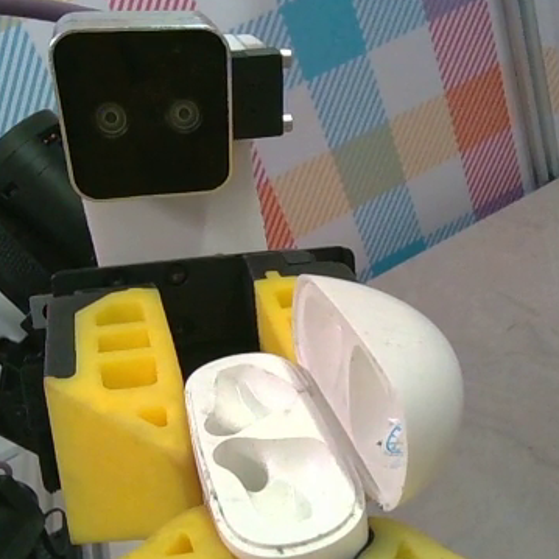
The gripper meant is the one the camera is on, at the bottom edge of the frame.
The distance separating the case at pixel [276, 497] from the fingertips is 0.018 meters.
